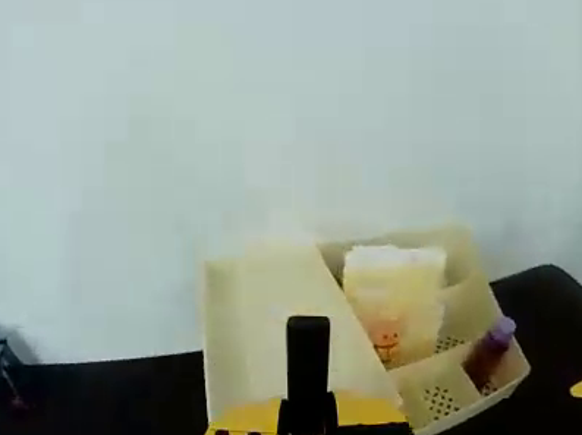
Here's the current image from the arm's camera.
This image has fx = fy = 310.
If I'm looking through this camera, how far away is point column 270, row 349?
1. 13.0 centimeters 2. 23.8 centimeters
2.
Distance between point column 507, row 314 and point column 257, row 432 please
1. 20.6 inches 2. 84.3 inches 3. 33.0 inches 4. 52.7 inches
1.
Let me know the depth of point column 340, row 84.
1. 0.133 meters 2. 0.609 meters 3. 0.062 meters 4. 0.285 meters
4.
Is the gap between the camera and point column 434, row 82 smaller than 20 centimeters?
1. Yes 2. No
2.
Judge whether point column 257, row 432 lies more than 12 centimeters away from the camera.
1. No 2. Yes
1.
